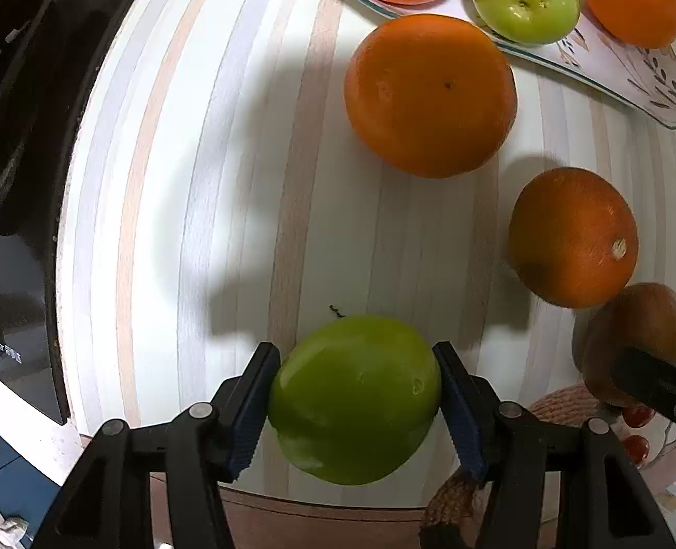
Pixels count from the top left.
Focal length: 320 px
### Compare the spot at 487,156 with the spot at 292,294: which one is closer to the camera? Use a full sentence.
When the spot at 487,156 and the spot at 292,294 are compared by distance to the camera, the closer is the spot at 487,156.

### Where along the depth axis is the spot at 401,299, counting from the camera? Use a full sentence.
Along the camera's viewing axis, the spot at 401,299 is 12.6 cm out.

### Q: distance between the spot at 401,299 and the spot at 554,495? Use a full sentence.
The straight-line distance between the spot at 401,299 and the spot at 554,495 is 17.1 cm.

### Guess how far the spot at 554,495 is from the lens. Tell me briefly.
The depth of the spot at 554,495 is 12.8 cm.

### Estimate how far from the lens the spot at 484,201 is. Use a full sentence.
The spot at 484,201 appears at a camera distance of 12.3 cm.

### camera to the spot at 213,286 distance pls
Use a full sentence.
From where the picture was taken, the spot at 213,286 is about 12.7 cm away.

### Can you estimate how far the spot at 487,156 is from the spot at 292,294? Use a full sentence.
Measured in 3D, the distance from the spot at 292,294 to the spot at 487,156 is 9.1 cm.

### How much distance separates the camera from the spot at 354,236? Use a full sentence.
Seen from the camera, the spot at 354,236 lies at a depth of 12.5 cm.

